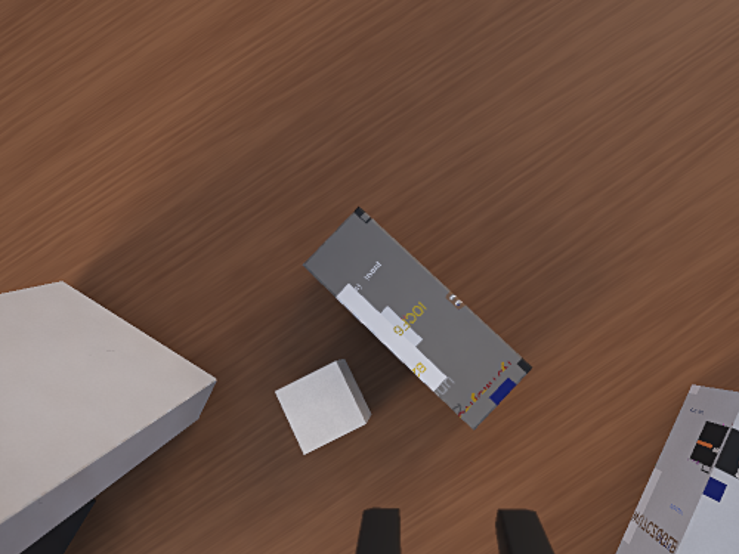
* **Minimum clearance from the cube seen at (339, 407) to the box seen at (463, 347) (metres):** 0.018
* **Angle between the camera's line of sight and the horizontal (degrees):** 82
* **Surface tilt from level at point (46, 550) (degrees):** 90
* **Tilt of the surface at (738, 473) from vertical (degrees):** 90
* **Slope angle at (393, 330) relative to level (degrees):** 0
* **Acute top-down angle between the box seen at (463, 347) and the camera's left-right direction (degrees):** 44
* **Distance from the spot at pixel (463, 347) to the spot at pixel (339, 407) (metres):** 0.052
